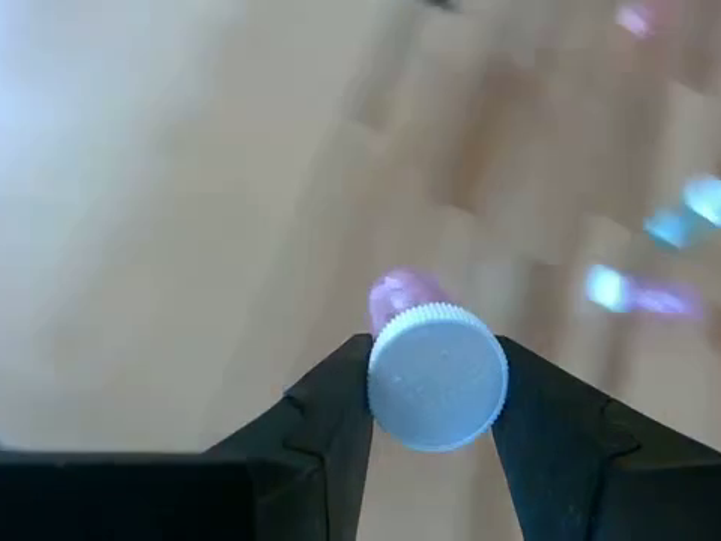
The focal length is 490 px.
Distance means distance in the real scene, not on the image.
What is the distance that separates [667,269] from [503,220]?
12.6 centimetres

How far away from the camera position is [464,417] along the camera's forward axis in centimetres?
9.0

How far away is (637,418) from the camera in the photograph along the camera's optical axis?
6.6 centimetres

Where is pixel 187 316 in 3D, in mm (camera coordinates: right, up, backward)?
(-119, -32, -342)

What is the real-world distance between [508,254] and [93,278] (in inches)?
11.61

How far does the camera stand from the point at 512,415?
8.7 cm

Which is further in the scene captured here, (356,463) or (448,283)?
(448,283)

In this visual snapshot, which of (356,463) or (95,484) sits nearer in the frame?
(95,484)

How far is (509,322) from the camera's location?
0.335 meters

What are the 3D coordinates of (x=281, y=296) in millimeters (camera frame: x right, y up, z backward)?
(-55, -18, -345)

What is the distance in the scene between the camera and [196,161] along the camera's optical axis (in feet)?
1.240

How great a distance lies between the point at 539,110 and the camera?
1.263ft

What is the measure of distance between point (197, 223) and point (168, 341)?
0.087 meters

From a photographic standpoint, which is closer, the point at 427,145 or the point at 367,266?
the point at 367,266

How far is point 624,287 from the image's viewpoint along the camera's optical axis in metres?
0.339

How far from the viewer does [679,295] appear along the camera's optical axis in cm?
33.6

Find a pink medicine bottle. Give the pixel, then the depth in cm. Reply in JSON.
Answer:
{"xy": [428, 368], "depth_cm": 8.9}

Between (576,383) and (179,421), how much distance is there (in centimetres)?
29.8
